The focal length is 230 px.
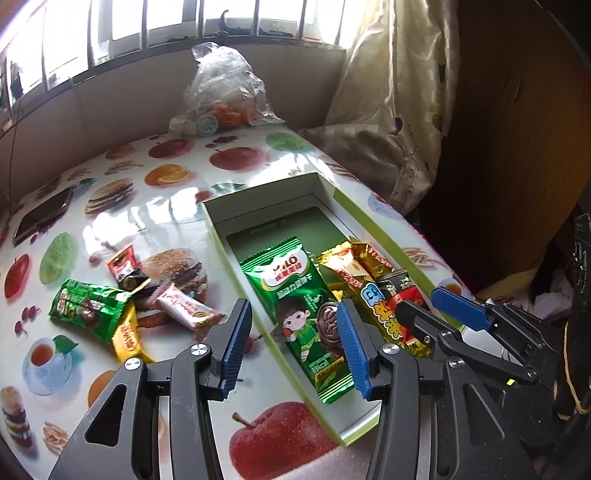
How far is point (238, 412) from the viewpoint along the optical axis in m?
0.132

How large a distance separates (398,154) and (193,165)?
20.78 inches

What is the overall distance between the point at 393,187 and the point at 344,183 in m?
0.329

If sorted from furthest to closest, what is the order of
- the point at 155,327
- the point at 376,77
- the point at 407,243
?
the point at 376,77 > the point at 407,243 > the point at 155,327

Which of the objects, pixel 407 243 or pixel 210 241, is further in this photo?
pixel 407 243

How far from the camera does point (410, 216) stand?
0.709 m

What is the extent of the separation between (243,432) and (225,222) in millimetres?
208

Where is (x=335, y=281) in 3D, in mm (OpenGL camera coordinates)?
(38, -40, -214)

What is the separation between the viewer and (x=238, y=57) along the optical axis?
1.059 feet

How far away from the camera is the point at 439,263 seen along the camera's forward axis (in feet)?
0.812

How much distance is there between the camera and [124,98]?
1.145 feet

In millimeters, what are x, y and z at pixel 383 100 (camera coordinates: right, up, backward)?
(268, 426, -572)

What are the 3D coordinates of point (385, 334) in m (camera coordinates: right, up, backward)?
(0.074, -0.076, -0.168)

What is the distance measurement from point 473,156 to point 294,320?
2.762ft

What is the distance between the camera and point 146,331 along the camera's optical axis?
161 millimetres

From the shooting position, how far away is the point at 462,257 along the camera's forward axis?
0.749 m

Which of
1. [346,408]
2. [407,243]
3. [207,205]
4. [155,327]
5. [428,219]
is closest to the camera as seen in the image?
[346,408]

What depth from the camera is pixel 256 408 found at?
0.447 feet

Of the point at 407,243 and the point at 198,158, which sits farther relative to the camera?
the point at 198,158

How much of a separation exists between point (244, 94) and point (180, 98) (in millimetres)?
200

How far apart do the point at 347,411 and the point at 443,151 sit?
72.3cm

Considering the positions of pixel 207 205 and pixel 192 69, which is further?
pixel 192 69

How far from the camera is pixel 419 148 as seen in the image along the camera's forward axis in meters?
0.527
